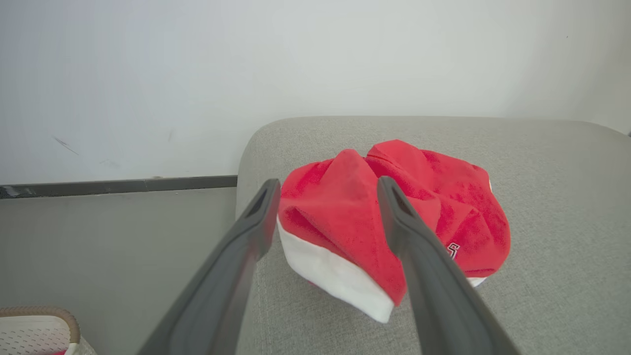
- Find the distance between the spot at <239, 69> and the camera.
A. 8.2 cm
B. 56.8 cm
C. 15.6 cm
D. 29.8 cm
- B.
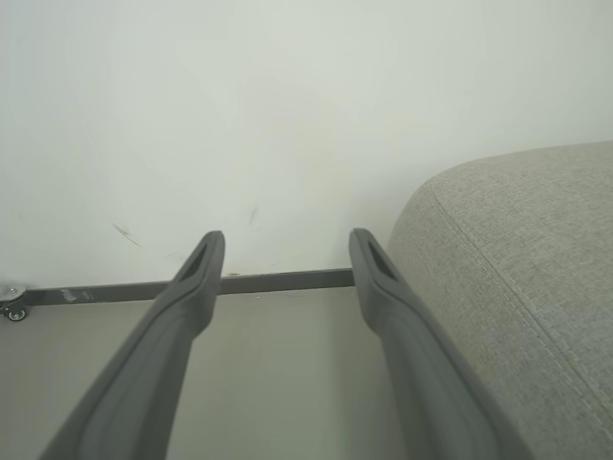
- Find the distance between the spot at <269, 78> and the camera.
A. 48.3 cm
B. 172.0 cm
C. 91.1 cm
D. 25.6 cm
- A.
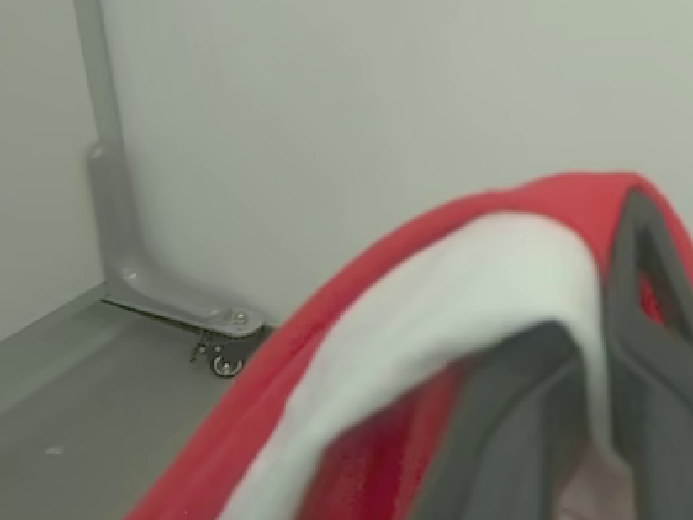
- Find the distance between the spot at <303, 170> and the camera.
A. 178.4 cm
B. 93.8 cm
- B.
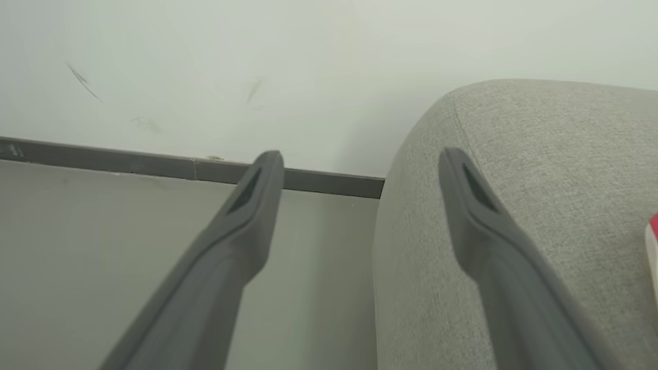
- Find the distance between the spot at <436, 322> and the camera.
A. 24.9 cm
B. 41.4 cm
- A.
